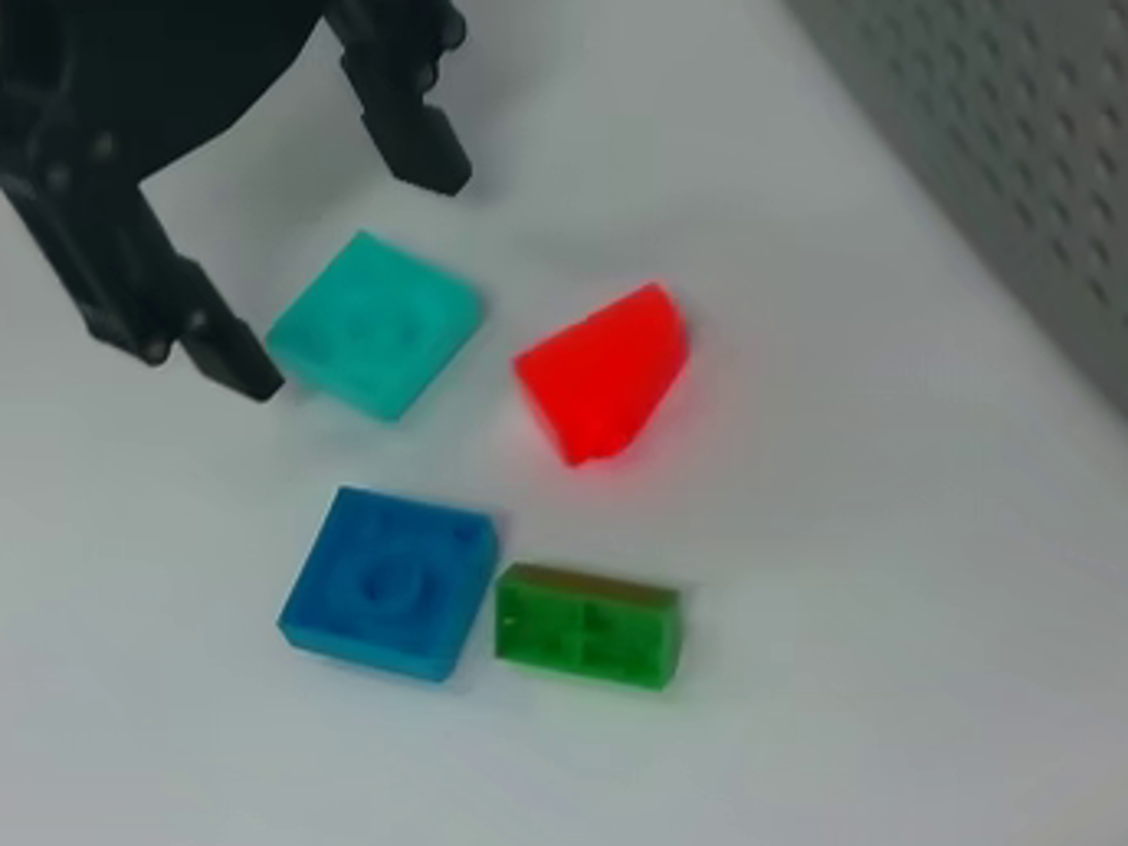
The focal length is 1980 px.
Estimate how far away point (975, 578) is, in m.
0.345
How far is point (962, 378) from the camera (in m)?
0.367
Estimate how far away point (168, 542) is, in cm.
39.4
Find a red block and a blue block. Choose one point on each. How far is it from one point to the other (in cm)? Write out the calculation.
Red block: at (598, 382), depth ~ 37.1 cm
Blue block: at (395, 578), depth ~ 36.4 cm
Difference across the image ~ 5.3 cm
Depth difference = 37.1 - 36.4 = 0.7 cm
Straight-line distance = sqrt(difference across the image**2 + depth difference**2) = sqrt(5.3**2 + 0.7**2) = 5.3 cm
